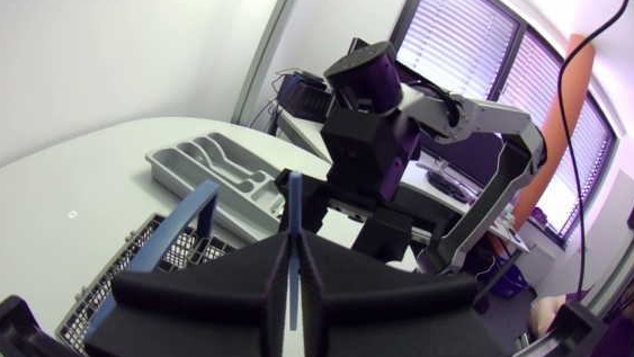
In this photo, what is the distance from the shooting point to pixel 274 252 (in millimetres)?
74

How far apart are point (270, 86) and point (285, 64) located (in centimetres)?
41.8

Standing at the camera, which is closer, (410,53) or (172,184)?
(172,184)

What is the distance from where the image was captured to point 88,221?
0.32 meters

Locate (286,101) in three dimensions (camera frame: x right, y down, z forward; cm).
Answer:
(-17.3, -44.7, 143.5)

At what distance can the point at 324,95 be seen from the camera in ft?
4.72

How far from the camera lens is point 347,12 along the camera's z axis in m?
1.89

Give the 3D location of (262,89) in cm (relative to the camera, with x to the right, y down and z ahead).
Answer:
(-31.8, -53.3, 143.7)

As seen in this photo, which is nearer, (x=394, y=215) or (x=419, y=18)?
(x=394, y=215)

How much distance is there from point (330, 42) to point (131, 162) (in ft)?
6.52

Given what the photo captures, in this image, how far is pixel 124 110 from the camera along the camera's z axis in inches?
24.42

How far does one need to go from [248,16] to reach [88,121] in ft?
2.81

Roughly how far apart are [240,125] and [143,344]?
1.06 meters

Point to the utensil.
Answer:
(294, 229)

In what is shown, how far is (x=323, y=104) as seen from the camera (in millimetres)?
1476

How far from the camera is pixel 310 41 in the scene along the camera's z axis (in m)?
2.01

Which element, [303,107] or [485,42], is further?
[485,42]

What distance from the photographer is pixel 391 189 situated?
21.5 centimetres
